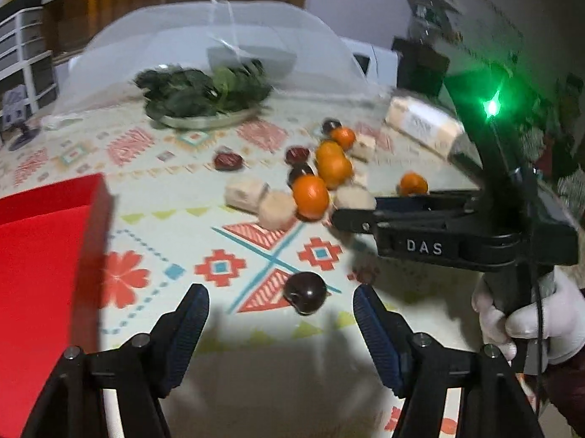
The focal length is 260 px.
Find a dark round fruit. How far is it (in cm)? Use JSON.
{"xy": [305, 292], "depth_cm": 15.3}
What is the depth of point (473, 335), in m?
0.155
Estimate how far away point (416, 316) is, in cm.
16.8
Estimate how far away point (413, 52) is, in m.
1.183
